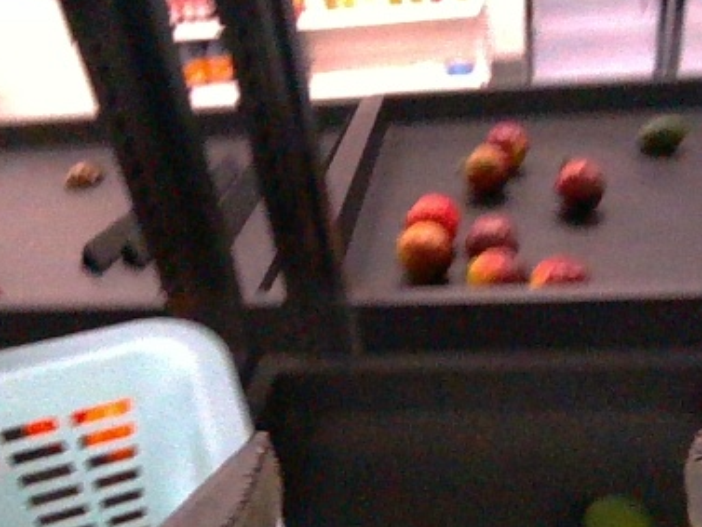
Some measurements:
Seen from the camera, the surface at 107,431 lies at a depth of 35.3 centimetres.
Given the surface at 473,269 and the surface at 140,419, the farther one from the lens is the surface at 473,269.
The distance from the camera to the surface at 315,144 is 79.5 centimetres.
The depth of the surface at 95,73 is 61.1 centimetres.
From the lens, the surface at 194,520 is about 8.0 centimetres away.
Judging by eye, the surface at 190,390 is 32.9 centimetres from the camera.
